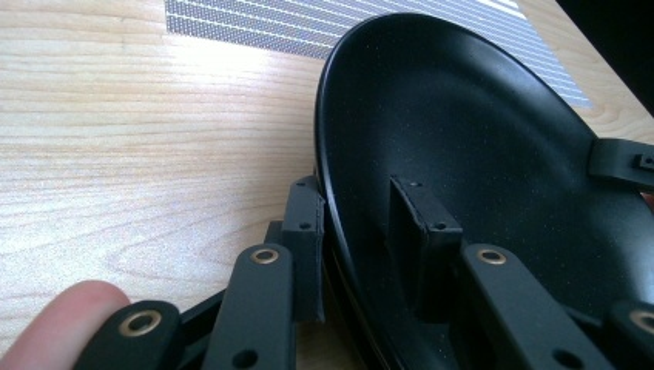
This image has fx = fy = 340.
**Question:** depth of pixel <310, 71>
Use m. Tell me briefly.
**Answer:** It's 0.196 m away.

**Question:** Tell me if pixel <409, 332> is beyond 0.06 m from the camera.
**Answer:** yes

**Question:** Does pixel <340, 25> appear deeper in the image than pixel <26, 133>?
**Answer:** yes

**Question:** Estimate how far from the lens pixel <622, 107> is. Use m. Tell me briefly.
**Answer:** Looks like 0.445 m.

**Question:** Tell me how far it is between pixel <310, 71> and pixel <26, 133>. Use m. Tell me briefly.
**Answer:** I get 0.134 m.

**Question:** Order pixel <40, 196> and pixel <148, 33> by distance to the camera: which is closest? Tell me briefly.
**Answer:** That's pixel <40, 196>.

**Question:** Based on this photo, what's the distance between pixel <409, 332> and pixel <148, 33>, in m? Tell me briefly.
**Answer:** The distance is about 0.170 m.

